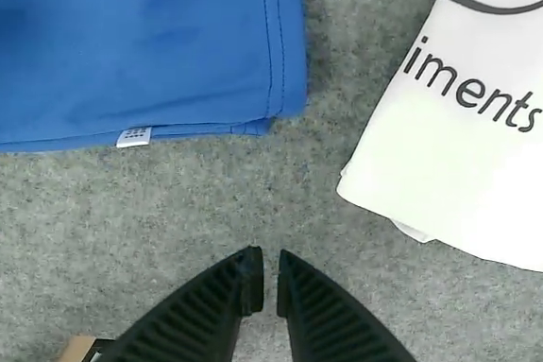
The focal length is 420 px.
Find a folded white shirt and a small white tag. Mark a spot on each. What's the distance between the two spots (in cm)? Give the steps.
Folded white shirt: pixel (482, 133), depth ≈ 20.5 cm
Small white tag: pixel (134, 135), depth ≈ 20.9 cm
Gap in the image plane ≈ 16.8 cm
Depth gap = 20.9 - 20.5 = 0.4 cm
Straight-line distance = √(gap in the image plane² + depth gap²) = √(16.8² + 0.4²) = 16.8 cm
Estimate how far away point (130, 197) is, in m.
0.233
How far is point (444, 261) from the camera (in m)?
0.254
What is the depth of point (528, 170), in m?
0.211
